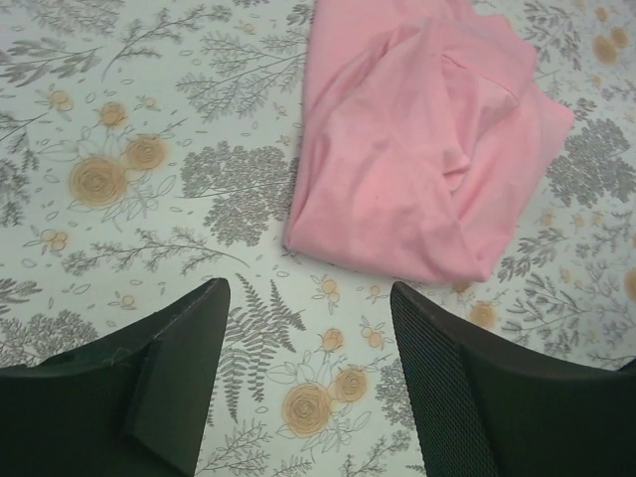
Operator: At what distance from the camera does the spot at pixel <93, 359> appear, in centimeters? Answer in a sentence.
Robot: The depth is 7.3 cm.
Operator: Along the viewing direction, how far away is the spot at pixel <336, 397>, in centimeters? Tell me briefly.
Robot: Roughly 31.4 cm.
Operator: Please tell me the depth of the spot at pixel <580, 208> as seen from the camera. (Unit: centimeters) Answer in a sentence.
Robot: It's roughly 43.3 cm from the lens.
Operator: From where this photo was taken, how far away is the spot at pixel <403, 120>, in centimeters? Answer in a sentence.
Robot: I'd say 33.5 cm.
Operator: What's the depth of the spot at pixel <136, 149> in this frame, in centimeters? Answer in a sentence.
Robot: Its depth is about 30.3 cm.
